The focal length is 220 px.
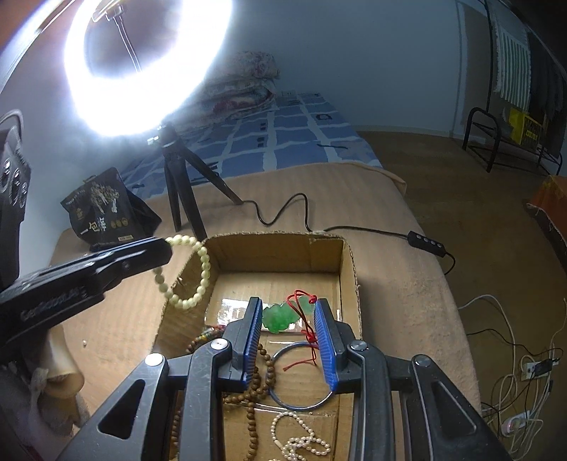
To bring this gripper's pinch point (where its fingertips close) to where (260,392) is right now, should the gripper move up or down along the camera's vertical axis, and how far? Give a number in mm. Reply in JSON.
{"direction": "down", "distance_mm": 99}

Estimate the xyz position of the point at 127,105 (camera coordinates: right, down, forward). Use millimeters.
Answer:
(-198, -176, 176)

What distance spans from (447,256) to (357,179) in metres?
0.520

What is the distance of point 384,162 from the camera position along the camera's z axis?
106.6 centimetres

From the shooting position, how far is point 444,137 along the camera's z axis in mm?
1278

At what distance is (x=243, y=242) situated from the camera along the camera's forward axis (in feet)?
0.795

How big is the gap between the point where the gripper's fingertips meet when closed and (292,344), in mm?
99

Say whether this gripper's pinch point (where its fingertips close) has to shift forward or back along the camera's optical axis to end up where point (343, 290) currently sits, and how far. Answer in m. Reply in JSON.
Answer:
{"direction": "forward", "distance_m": 0.096}

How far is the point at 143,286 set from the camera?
0.292m

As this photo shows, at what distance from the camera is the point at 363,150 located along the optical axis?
49.3cm

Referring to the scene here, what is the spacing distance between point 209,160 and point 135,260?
0.568 m

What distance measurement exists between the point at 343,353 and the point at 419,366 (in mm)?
32

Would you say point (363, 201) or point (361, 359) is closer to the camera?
point (361, 359)

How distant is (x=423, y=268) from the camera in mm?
249

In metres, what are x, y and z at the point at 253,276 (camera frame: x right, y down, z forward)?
(-0.039, 0.037, 0.269)

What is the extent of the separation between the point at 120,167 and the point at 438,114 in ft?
7.043

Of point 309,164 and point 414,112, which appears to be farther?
point 414,112

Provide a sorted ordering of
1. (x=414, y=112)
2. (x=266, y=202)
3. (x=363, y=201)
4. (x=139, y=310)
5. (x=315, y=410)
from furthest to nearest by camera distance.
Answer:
(x=414, y=112)
(x=266, y=202)
(x=363, y=201)
(x=139, y=310)
(x=315, y=410)

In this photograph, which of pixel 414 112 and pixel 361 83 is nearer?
pixel 361 83

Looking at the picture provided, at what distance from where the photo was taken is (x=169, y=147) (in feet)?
0.764

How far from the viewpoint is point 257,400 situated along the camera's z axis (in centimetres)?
17.1

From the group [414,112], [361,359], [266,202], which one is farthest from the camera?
[414,112]

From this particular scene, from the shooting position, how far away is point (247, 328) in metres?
0.092

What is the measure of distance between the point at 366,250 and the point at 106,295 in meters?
0.439

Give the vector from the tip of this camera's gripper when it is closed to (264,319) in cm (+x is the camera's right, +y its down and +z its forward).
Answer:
(-1.3, 0.6, -0.7)

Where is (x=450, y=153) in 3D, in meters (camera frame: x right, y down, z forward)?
(1.155, -0.650, 1.090)

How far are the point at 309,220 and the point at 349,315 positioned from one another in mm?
178
